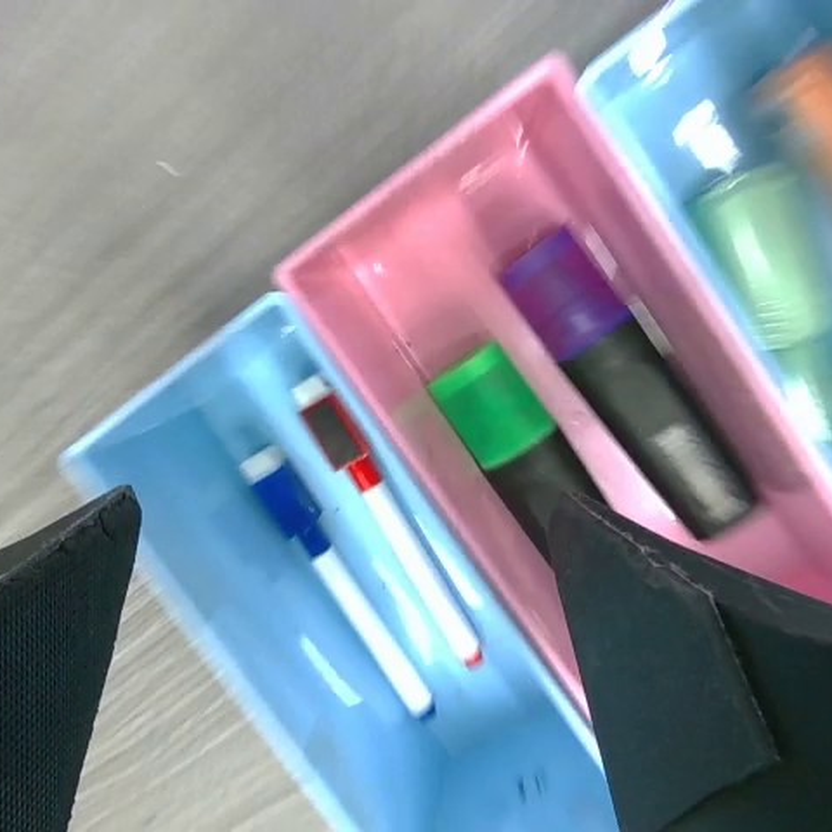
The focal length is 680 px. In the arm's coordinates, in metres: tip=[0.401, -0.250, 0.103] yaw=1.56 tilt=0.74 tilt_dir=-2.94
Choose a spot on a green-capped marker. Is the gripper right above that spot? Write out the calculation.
Green-capped marker: at (500, 420)
Spot straight below the gripper: (398, 436)
Error right in the picture: about 0.033 m
Error up in the picture: about 0.008 m
Picture right, in the arm's axes = (cos(yaw), sin(yaw)) = (cos(1.56), sin(1.56)) = (0.011, 1.000)
Picture up, in the arm's axes = (-sin(yaw), cos(yaw)) = (-1.000, 0.011)
Move = error right * picture right + error up * picture up = 0.033 * (0.011, 1.000) + 0.008 * (-1.000, 0.011) = (-0.008, 0.033) m
Goal = tip + move = (0.401, -0.250) + (-0.008, 0.033) = (0.393, -0.217) m
Length of the move = sqrt((-0.008)^2 + 0.033^2) = 0.034 m
Lined up (within 0.02 m)? 0.034 >= 0.02, so no
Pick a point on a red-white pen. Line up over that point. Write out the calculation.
Red-white pen: at (335, 432)
Spot straight below the gripper: (398, 436)
Error right in the picture: about -0.019 m
Error up in the picture: about 0.003 m
Picture right, in the arm's axes = (cos(yaw), sin(yaw)) = (cos(1.56), sin(1.56)) = (0.011, 1.000)
Picture up, in the arm's axes = (-sin(yaw), cos(yaw)) = (-1.000, 0.011)
Move = error right * picture right + error up * picture up = -0.019 * (0.011, 1.000) + 0.003 * (-1.000, 0.011) = (-0.003, -0.019) m
Goal = tip + move = (0.401, -0.250) + (-0.003, -0.019) = (0.398, -0.269) m
Length of the move = sqrt((-0.003)^2 + (-0.019)^2) = 0.019 m
Lined up before the move (within 0.02 m)? 0.019 < 0.02, so yes
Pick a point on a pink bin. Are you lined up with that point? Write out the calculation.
Pink bin: at (396, 286)
Spot straight below the gripper: (398, 436)
Error right in the picture: about -0.002 m
Error up in the picture: about 0.049 m
Picture right, in the arm's axes = (cos(yaw), sin(yaw)) = (cos(1.56), sin(1.56)) = (0.011, 1.000)
Picture up, in the arm's axes = (-sin(yaw), cos(yaw)) = (-1.000, 0.011)
Move = error right * picture right + error up * picture up = -0.002 * (0.011, 1.000) + 0.049 * (-1.000, 0.011) = (-0.049, -0.001) m
Goal = tip + move = (0.401, -0.250) + (-0.049, -0.001) = (0.352, -0.251) m
Length of the move = sqrt((-0.049)^2 + (-0.001)^2) = 0.049 m
Lined up (within 0.02 m)? 0.049 >= 0.02, so no
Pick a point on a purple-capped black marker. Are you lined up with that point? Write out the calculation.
Purple-capped black marker: at (555, 285)
Spot straight below the gripper: (398, 436)
Error right in the picture: about 0.046 m
Error up in the picture: about 0.050 m
Picture right, in the arm's axes = (cos(yaw), sin(yaw)) = (cos(1.56), sin(1.56)) = (0.011, 1.000)
Picture up, in the arm's axes = (-sin(yaw), cos(yaw)) = (-1.000, 0.011)
Move = error right * picture right + error up * picture up = 0.046 * (0.011, 1.000) + 0.050 * (-1.000, 0.011) = (-0.049, 0.047) m
Goal = tip + move = (0.401, -0.250) + (-0.049, 0.047) = (0.352, -0.203) m
Length of the move = sqrt((-0.049)^2 + 0.047^2) = 0.068 m
Lined up (within 0.02 m)? 0.068 >= 0.02, so no
